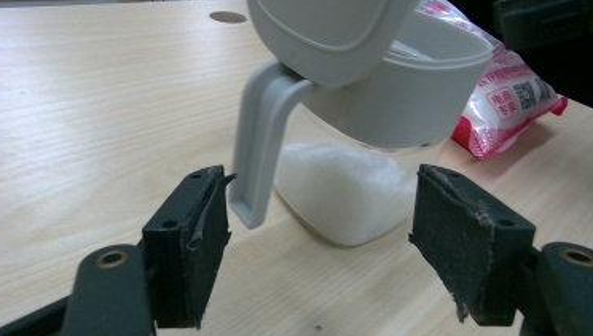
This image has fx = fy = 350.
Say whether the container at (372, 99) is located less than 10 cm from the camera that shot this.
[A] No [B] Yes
A
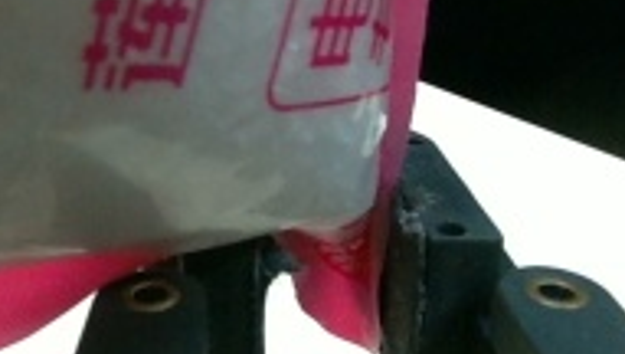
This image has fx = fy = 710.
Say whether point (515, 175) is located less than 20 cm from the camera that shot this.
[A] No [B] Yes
A
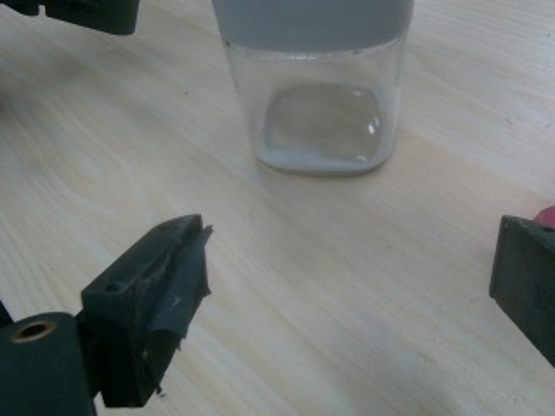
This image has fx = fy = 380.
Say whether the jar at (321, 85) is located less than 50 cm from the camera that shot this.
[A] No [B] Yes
B
